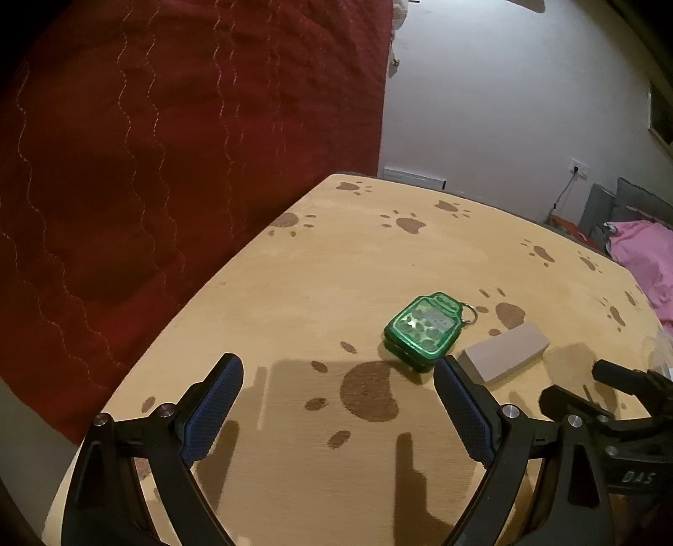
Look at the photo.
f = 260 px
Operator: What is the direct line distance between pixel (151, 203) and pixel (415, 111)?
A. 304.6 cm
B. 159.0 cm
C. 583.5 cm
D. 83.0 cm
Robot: B
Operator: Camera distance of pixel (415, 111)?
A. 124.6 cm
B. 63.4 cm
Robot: A
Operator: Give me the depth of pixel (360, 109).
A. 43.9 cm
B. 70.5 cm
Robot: B
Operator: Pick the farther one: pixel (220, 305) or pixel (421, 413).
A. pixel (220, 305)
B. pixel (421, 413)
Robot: A
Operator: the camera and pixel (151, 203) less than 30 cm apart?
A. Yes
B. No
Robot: A
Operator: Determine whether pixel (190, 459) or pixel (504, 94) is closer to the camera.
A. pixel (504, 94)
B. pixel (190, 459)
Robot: B
